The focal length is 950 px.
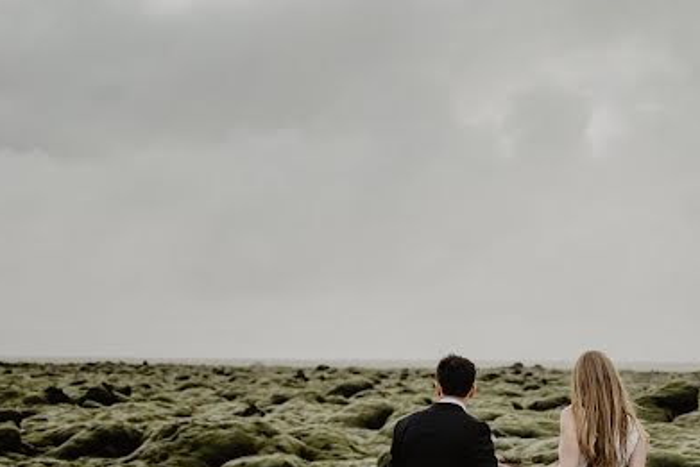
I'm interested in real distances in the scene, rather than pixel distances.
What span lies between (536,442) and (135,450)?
12934 millimetres

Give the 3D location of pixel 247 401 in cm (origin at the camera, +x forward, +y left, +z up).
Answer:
(4636, 472, -811)

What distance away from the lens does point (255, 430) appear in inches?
1180

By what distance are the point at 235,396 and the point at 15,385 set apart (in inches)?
618

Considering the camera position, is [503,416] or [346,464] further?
[503,416]

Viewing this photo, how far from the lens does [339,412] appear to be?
40173mm

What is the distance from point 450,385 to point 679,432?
2991cm

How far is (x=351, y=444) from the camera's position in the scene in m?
30.8

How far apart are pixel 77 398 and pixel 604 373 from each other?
3939 cm

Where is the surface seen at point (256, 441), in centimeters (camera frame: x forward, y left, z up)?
(2896, 270, -626)

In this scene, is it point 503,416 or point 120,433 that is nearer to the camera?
point 120,433

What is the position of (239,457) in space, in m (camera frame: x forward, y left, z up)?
(28.30, 3.15, -6.57)

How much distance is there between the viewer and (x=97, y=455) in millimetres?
30806

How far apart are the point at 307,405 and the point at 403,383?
59.0 feet

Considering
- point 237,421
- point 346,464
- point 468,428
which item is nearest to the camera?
point 468,428

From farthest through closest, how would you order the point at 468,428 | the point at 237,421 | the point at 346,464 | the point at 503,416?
1. the point at 503,416
2. the point at 237,421
3. the point at 346,464
4. the point at 468,428

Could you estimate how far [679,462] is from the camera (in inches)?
1067

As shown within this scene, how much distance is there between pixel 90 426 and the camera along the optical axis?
32.3 m

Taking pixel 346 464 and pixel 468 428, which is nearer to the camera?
pixel 468 428

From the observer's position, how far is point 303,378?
74602 mm

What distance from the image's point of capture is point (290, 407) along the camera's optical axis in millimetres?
43721

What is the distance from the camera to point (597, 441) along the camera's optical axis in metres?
9.60

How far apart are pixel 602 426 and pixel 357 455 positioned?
804 inches
